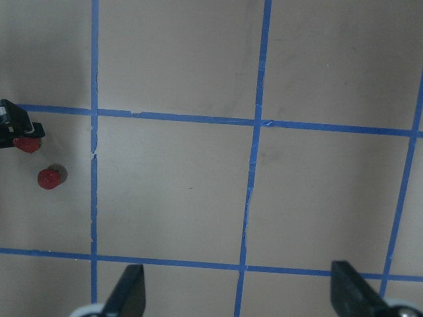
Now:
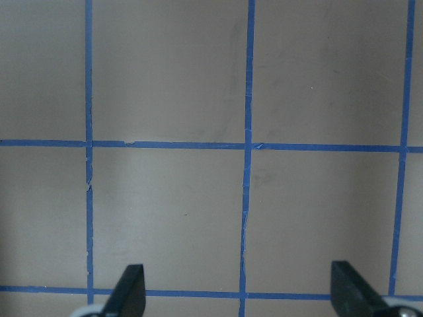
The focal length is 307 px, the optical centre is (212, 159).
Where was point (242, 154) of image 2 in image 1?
[250, 131]
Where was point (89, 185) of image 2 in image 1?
[94, 154]
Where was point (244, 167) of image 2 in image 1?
[251, 144]
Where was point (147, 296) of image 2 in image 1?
[149, 265]
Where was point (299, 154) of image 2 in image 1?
[309, 134]
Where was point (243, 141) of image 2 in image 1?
[253, 117]
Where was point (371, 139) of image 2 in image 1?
[383, 121]
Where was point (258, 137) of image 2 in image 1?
[268, 114]
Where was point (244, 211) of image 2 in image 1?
[249, 188]
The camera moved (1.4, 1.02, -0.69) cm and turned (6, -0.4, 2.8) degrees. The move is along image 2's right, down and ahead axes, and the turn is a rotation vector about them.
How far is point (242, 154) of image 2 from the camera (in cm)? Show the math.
Match in image 1: (250, 131)
Lens distortion: small
Without the rotation = (250, 131) rotated by (-6, 0.4, -2.8) degrees = (251, 161)
Disparity in x = 251 - 242 = 9 px, too small to triangulate
Estimated depth ≈ 47.0 cm
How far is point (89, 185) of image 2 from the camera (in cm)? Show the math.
Match in image 1: (94, 154)
Lens distortion: small
Without the rotation = (94, 154) rotated by (-6, 0.4, -2.8) degrees = (97, 192)
Disparity in x = 97 - 89 = 8 px, too small to triangulate
Estimated depth ≈ 47.6 cm
